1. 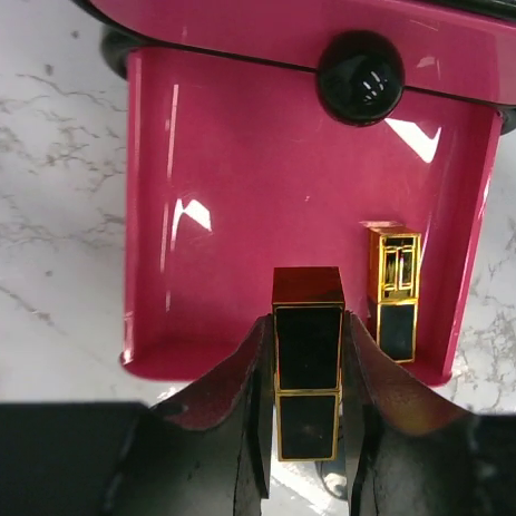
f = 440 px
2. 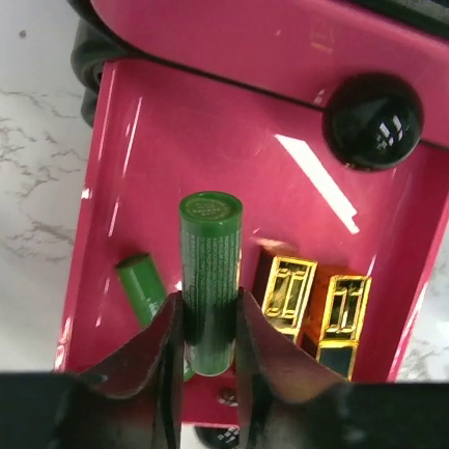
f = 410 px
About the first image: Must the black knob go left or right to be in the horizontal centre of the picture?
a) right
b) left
b
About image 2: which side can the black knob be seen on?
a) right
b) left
a
